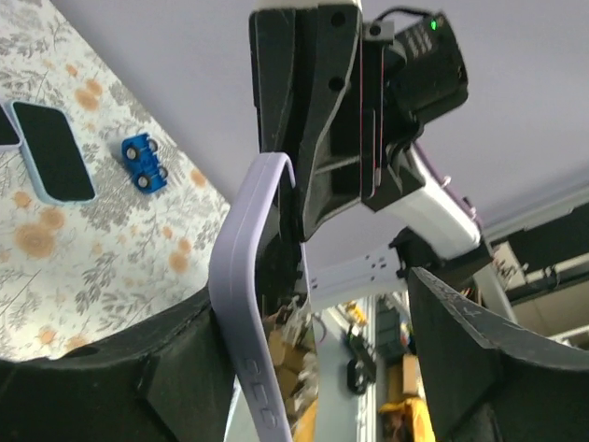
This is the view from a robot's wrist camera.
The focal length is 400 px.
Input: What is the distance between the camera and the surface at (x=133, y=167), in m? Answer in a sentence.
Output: The distance between the lens and the surface at (x=133, y=167) is 0.692 meters.
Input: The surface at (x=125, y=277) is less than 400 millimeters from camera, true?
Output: no
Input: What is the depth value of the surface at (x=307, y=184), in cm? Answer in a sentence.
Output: In this image, the depth of the surface at (x=307, y=184) is roughly 16.9 centimeters.
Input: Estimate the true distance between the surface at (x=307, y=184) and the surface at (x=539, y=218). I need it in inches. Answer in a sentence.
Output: The Euclidean distance from the surface at (x=307, y=184) to the surface at (x=539, y=218) measures 31.8 inches.
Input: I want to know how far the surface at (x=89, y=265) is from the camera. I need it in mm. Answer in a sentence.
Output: The depth of the surface at (x=89, y=265) is 566 millimeters.
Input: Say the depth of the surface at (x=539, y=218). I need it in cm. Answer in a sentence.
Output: The surface at (x=539, y=218) sits 79.6 centimeters from the camera.
